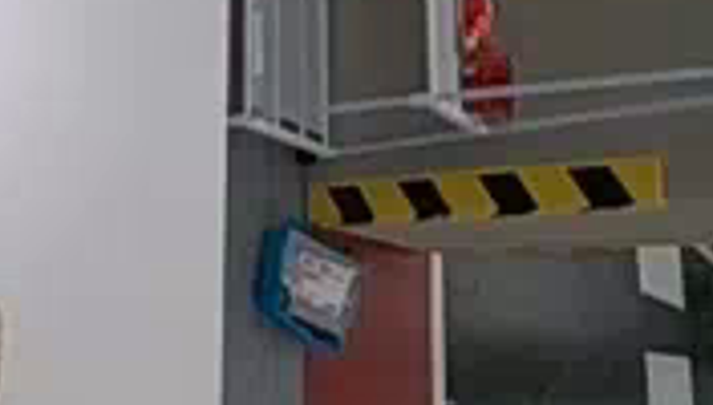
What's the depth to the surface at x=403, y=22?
about 86.2 inches
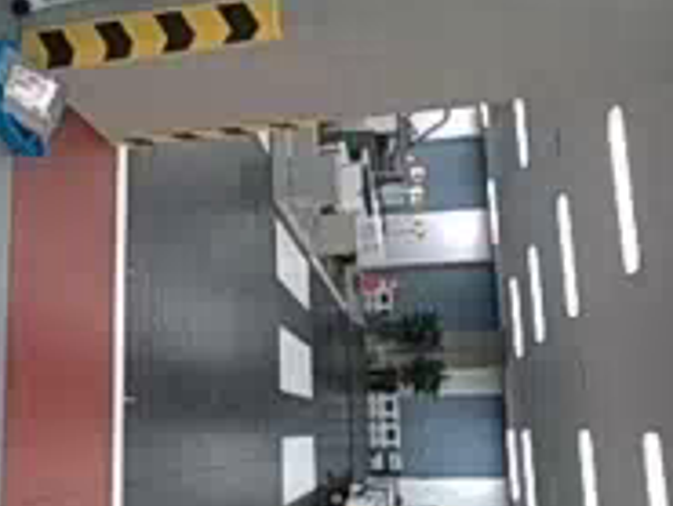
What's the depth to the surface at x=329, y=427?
about 380.1 inches
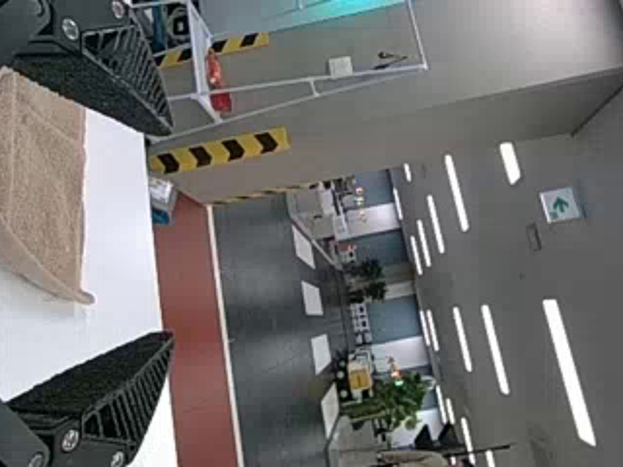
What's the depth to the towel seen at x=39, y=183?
about 16.6 inches
